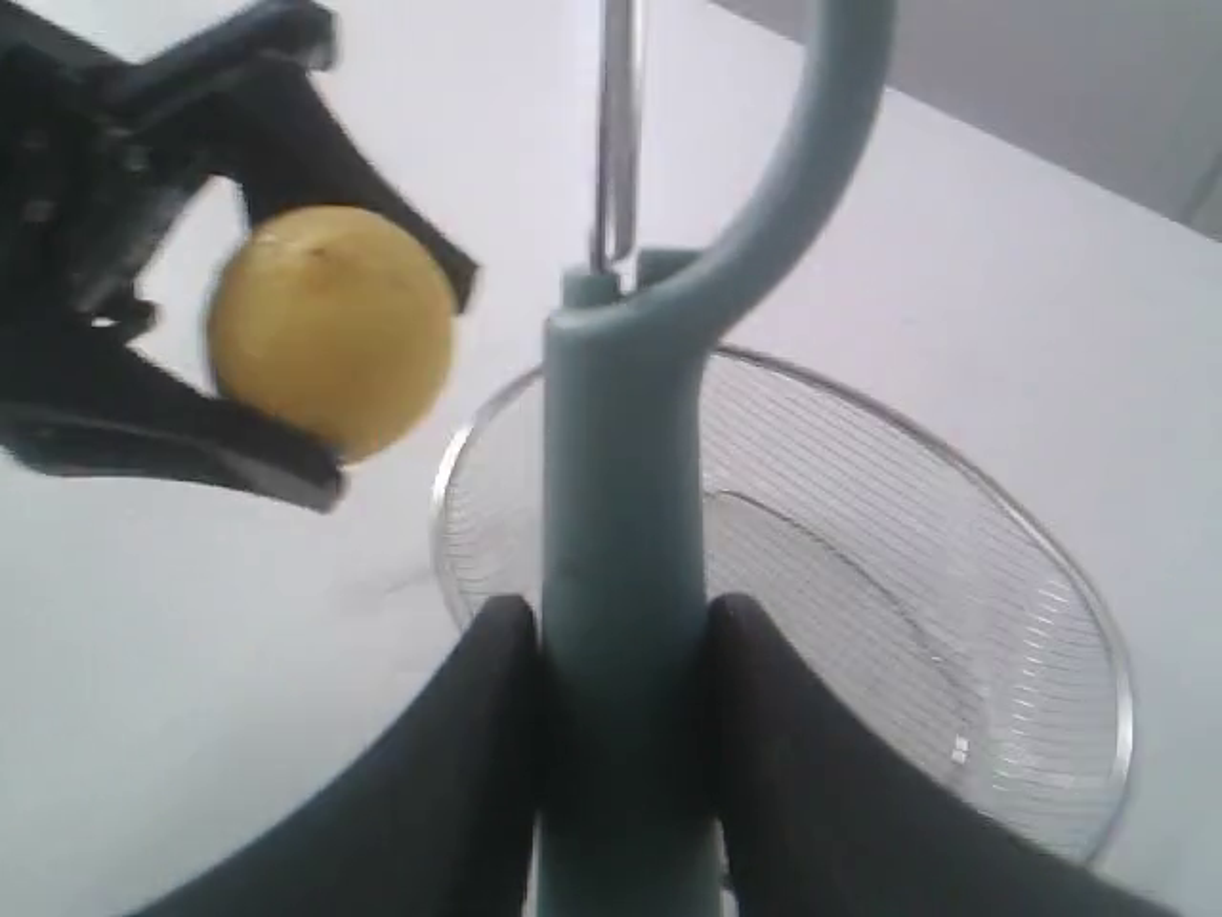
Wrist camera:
Operator: To move the lemon farther from the middle of the picture, which way would it have to go, left or right?
Robot: left
Operator: To bring the camera into contact with one of the lemon or the peeler handle, which needs more travel?
Robot: the lemon
Operator: Would turning the camera right swing it toward or away from the lemon?
Robot: away from
Operator: If a depth map placed the peeler handle at the distance where the lemon really is, would the mapped distance for the peeler handle be too low or too high?
Robot: too high
